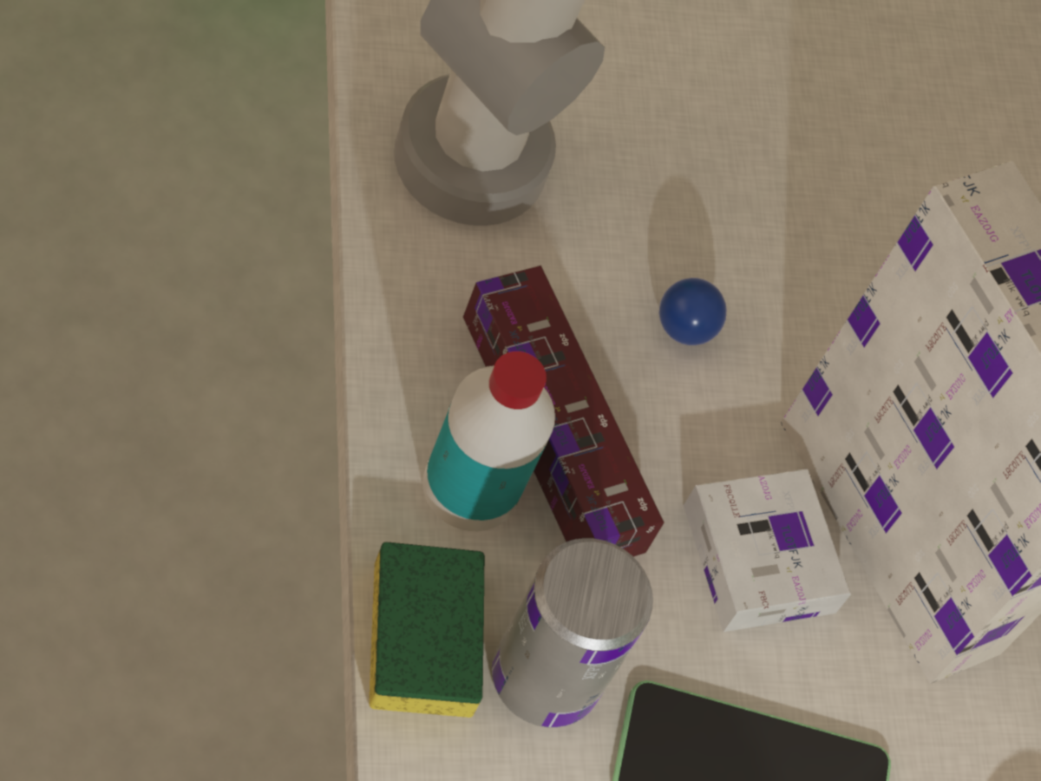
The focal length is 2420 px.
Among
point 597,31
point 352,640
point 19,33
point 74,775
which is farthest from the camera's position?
point 19,33

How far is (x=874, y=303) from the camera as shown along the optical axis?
1.383m

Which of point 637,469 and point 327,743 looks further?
point 327,743

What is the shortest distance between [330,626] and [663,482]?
31.65 inches

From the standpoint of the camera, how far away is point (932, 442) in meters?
1.373

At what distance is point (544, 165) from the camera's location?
154.0cm

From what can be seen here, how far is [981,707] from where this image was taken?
145.7cm

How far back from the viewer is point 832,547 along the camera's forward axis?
1.455 meters

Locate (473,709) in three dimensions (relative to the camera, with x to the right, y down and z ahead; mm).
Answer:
(-27, 181, 1370)

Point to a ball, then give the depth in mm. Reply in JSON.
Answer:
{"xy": [692, 311], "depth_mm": 1505}

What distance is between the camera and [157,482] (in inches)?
89.05

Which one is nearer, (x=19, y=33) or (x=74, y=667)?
(x=74, y=667)

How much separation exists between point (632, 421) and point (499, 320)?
4.32 inches

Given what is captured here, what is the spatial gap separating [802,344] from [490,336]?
21.7 centimetres

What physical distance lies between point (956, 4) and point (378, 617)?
2.196 ft

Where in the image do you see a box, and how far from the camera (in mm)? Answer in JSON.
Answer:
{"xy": [766, 549], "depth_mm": 1444}

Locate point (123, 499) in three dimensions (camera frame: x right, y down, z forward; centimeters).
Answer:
(-36.9, 10.1, 224.6)

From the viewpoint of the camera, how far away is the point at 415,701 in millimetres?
1360

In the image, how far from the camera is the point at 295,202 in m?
2.447
